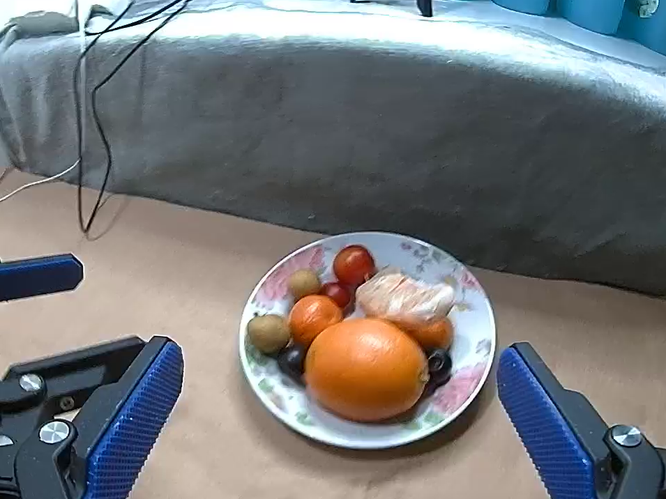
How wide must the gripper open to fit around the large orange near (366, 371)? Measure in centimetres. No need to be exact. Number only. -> 7
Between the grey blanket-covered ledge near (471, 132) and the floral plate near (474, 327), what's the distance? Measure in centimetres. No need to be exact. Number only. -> 14
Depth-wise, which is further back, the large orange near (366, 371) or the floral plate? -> floral plate
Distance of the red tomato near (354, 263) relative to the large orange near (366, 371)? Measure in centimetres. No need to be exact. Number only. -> 11
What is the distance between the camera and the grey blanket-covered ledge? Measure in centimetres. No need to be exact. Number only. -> 29
